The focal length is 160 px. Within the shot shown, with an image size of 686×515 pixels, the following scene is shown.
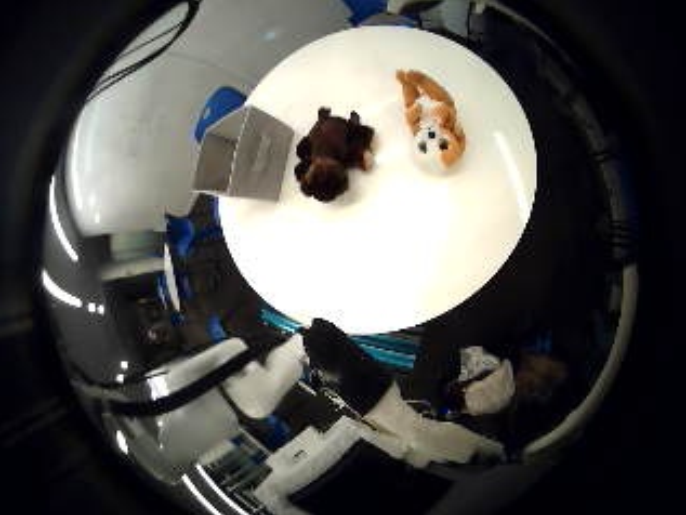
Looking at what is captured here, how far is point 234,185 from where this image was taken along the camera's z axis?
30.7cm

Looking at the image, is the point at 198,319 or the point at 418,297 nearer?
the point at 418,297

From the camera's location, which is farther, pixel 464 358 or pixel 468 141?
pixel 464 358

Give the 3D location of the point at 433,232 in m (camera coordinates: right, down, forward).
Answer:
(0.173, -0.047, 0.286)

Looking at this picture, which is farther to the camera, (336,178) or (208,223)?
(208,223)

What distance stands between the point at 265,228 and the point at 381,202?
36.3 centimetres

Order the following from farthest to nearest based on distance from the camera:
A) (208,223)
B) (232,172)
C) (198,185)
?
(208,223), (198,185), (232,172)

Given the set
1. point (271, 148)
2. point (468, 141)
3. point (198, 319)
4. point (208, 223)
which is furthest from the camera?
point (198, 319)

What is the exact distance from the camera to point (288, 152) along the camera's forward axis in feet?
1.330

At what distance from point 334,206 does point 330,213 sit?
0.019 meters

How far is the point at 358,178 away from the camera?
33.5cm

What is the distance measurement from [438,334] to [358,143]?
1180 millimetres

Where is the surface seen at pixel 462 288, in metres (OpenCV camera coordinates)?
(0.232, 0.062, 0.274)

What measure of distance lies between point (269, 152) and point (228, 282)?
252.5cm

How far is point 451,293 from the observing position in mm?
284

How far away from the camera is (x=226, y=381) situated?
223 mm

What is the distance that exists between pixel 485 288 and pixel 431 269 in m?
0.891

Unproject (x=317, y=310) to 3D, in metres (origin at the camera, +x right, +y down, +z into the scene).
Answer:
(-0.070, 0.144, 0.431)

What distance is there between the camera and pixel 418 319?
1.046ft

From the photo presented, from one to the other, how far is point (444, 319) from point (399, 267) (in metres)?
0.908

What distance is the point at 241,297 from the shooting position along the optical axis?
6.776 feet

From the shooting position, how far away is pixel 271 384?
0.862 feet

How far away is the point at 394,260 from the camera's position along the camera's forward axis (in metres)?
0.326
